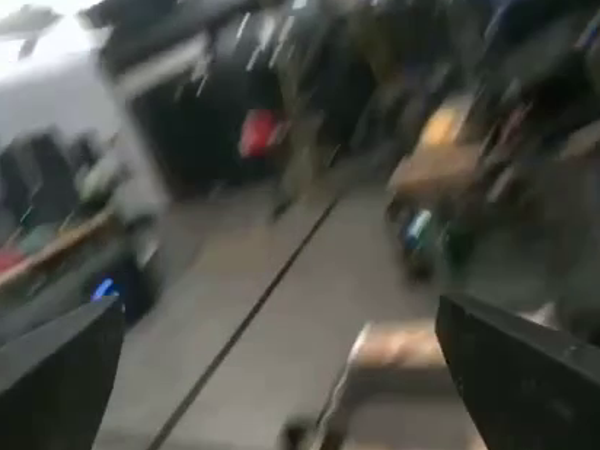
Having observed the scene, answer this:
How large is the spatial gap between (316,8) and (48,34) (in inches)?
108.56

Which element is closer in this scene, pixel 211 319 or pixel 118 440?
pixel 118 440

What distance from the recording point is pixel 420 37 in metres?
4.696

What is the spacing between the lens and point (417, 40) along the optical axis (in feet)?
15.467

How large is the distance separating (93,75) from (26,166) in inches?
52.60

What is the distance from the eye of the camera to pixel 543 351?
80 mm

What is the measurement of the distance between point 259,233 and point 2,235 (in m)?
2.509

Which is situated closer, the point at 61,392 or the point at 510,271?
the point at 61,392

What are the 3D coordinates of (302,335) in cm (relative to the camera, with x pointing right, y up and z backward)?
(0.5, -67.4, -287.0)

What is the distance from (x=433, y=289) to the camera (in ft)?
9.447

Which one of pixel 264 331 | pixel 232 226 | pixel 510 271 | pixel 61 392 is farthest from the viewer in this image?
pixel 232 226

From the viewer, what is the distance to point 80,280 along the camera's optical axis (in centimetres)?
380.3

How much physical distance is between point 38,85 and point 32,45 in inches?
15.71

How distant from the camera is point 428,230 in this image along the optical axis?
2161 millimetres

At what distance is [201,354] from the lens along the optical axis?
3047mm

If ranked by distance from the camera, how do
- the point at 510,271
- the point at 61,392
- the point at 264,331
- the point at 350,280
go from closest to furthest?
the point at 61,392
the point at 510,271
the point at 264,331
the point at 350,280

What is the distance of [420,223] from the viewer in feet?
9.106

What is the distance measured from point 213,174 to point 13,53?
2.474 m

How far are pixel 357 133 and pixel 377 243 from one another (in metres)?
1.839

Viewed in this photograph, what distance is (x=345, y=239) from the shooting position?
4138mm

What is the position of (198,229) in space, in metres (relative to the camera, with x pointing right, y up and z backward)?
(-1.291, -0.057, -5.869)

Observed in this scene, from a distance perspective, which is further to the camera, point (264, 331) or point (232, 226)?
point (232, 226)

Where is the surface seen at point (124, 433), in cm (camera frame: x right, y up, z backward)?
(-96.9, -115.2, -247.2)
